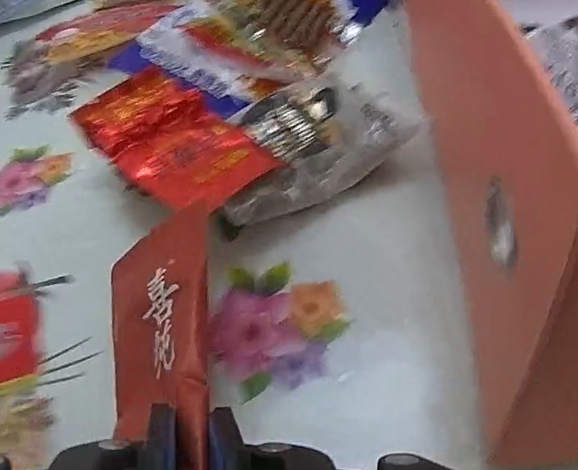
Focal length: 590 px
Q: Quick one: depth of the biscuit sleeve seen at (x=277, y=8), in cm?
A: roughly 32.4 cm
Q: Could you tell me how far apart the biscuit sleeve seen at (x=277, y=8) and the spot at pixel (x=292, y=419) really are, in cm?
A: roughly 23.5 cm
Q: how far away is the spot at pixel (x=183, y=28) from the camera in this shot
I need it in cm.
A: roughly 30.9 cm
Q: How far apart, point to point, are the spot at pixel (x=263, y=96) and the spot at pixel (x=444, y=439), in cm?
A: roughly 18.9 cm
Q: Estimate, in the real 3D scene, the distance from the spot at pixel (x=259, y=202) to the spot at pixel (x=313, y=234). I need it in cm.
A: roughly 2.7 cm
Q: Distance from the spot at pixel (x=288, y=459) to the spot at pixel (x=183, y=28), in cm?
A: roughly 27.0 cm
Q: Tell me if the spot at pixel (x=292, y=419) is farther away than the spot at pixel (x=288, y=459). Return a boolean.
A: true
